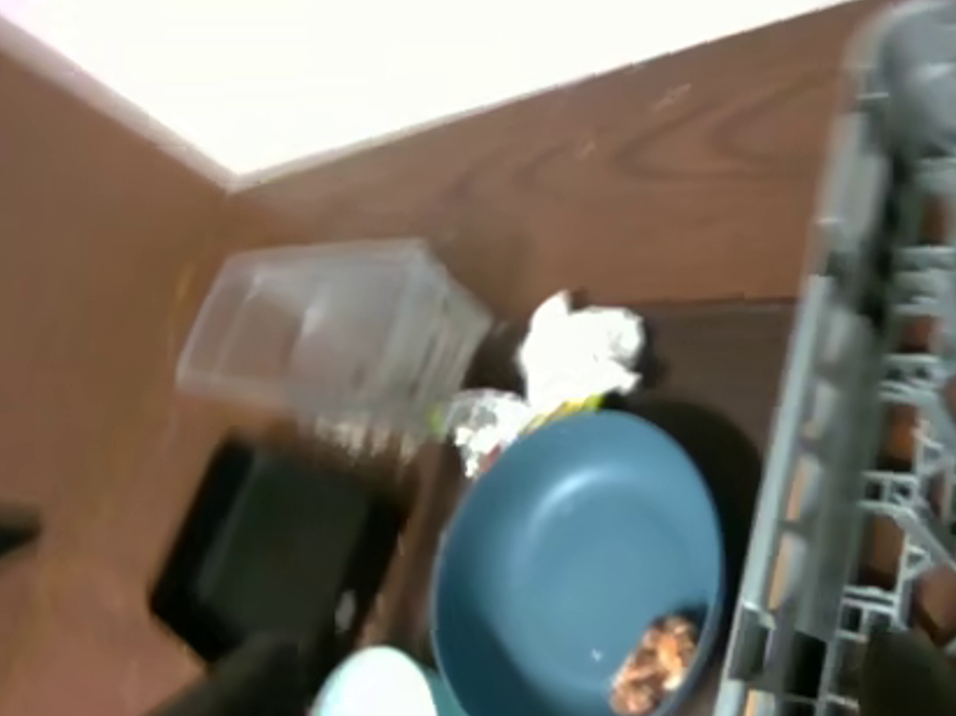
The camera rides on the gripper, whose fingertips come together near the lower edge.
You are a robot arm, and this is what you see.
1. What is the distance between the camera and the blue plate at pixel (x=582, y=554)?
About 49.1 cm
